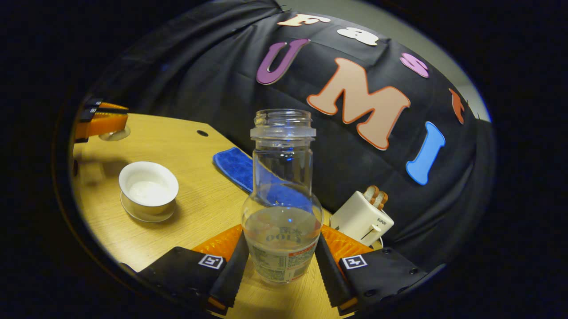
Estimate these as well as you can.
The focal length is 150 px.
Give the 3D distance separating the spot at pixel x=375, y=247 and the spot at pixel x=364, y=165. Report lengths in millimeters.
Between the spot at pixel x=375, y=247 and the spot at pixel x=364, y=165, the distance is 357 mm.
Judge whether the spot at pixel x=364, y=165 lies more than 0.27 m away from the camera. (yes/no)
yes
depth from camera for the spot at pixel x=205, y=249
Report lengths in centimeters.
In this image, the depth of the spot at pixel x=205, y=249 is roughly 7.1 cm.
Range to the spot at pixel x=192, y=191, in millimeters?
From where the picture was taken, the spot at pixel x=192, y=191 is about 222 mm away.
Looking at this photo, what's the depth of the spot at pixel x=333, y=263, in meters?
The spot at pixel x=333, y=263 is at a depth of 0.061 m.
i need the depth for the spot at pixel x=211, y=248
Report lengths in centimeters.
From where the picture was taken, the spot at pixel x=211, y=248 is about 7.5 cm away.
